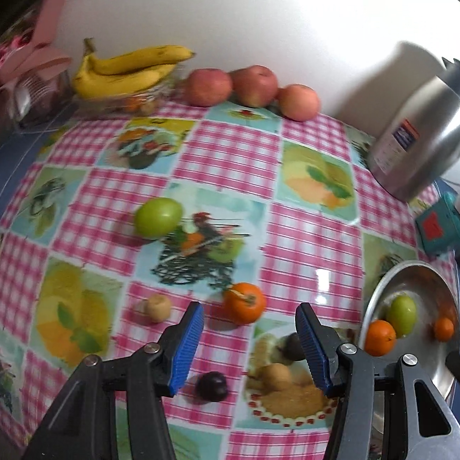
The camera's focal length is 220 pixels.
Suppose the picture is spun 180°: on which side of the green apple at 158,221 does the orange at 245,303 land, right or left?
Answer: Left
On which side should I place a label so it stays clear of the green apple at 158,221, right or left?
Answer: Right
